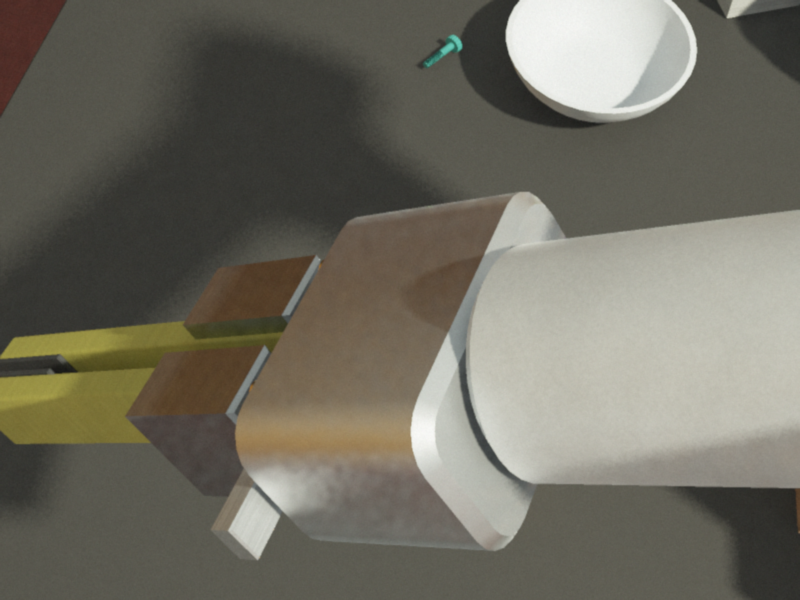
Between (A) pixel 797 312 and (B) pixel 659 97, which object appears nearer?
(A) pixel 797 312

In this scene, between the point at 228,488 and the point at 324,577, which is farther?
the point at 324,577

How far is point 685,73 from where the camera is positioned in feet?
2.049

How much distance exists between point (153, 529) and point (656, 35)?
0.371 m

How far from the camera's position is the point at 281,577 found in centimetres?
51.4

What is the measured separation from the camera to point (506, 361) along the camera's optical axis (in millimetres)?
209

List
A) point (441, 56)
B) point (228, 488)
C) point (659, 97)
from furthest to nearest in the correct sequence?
point (441, 56) → point (659, 97) → point (228, 488)

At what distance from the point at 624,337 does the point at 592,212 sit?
0.428 metres

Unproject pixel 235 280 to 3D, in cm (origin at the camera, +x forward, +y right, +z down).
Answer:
(28.2, -3.8, -0.5)

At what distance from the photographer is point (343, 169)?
627 millimetres

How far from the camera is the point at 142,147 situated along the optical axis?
0.633 metres

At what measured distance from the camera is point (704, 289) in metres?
0.189

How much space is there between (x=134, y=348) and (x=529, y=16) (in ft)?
1.371

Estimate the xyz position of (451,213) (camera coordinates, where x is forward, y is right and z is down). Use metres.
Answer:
(0.246, 0.010, -0.017)

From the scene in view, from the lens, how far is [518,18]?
0.647m

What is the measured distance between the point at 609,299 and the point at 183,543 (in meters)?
0.361

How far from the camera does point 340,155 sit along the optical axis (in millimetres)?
632

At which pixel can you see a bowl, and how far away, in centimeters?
[601,55], 66.7 centimeters
